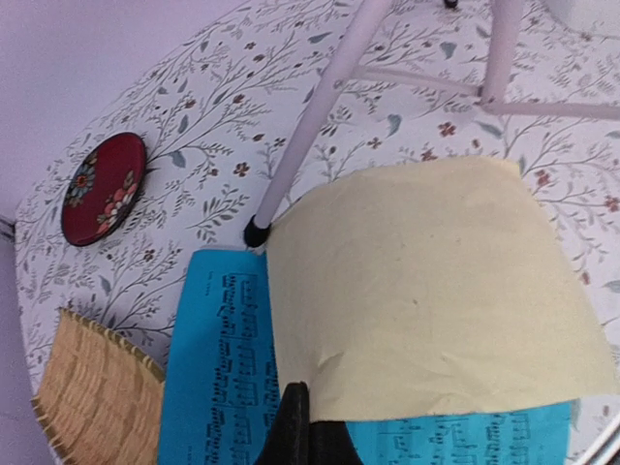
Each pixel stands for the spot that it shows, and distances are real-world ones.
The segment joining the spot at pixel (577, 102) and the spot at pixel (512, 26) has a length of 17.6 centimeters.
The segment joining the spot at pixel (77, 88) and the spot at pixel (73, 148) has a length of 10.2 centimeters.
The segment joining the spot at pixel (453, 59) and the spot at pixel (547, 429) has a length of 35.3 centimeters.
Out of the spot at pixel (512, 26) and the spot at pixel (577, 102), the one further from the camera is the spot at pixel (577, 102).
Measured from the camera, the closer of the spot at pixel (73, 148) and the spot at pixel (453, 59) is the spot at pixel (453, 59).
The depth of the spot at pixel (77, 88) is 41.0 centimeters.
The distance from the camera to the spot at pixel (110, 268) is 31.8 centimeters.
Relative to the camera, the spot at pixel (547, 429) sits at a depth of 15.6 centimeters.
